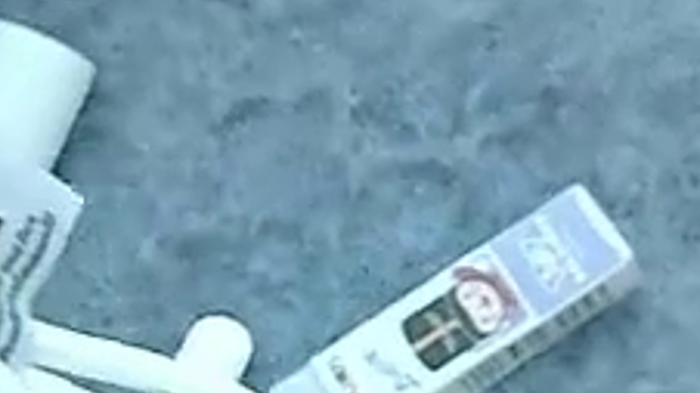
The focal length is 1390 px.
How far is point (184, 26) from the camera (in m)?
0.257
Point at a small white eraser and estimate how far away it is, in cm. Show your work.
Location: (503, 301)
Edge pixels: (422, 283), (491, 386)
Apparent size = √((491 − 422)² + (386 − 283)²) = 124 px
Physical size ≈ 2.0 cm
Depth = focal length × physical size ÷ apparent size = 1390 × 2.0 ÷ 124 = 22.4 cm
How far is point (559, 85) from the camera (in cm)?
24.1
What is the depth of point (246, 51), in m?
0.253
